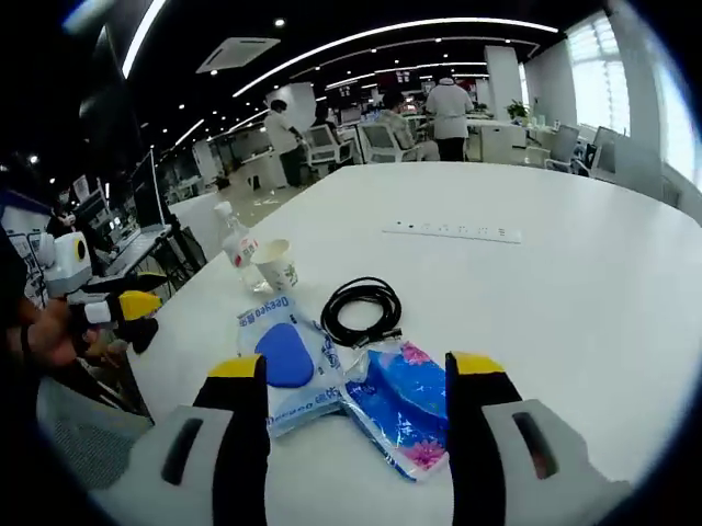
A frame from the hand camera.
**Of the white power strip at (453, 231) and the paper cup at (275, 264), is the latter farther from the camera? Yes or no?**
No

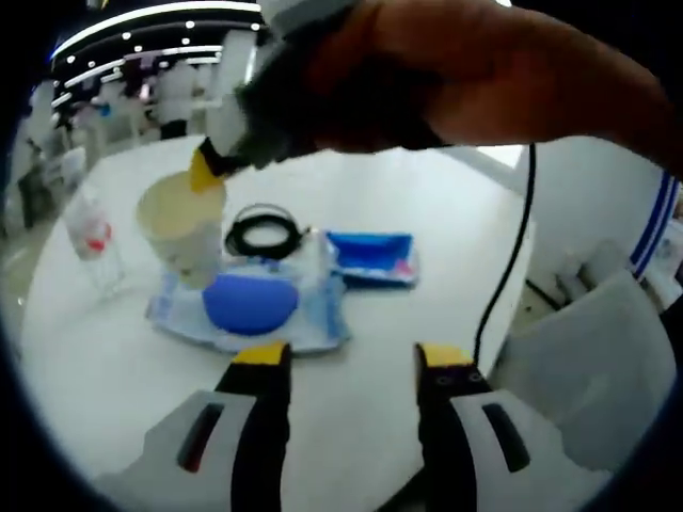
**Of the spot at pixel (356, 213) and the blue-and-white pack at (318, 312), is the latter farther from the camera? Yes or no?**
No

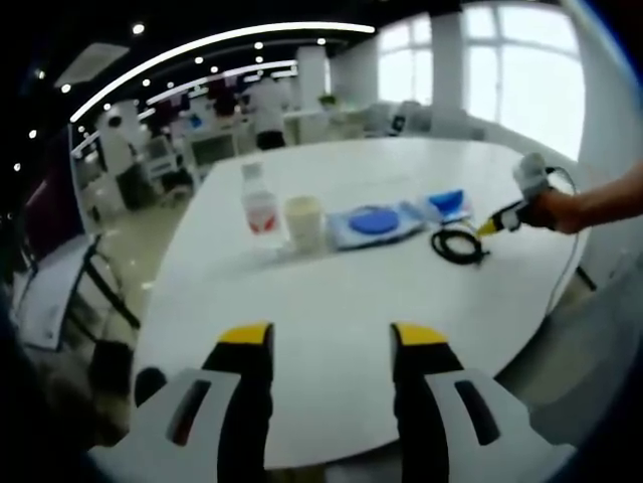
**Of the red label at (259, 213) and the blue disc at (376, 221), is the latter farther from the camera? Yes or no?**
Yes

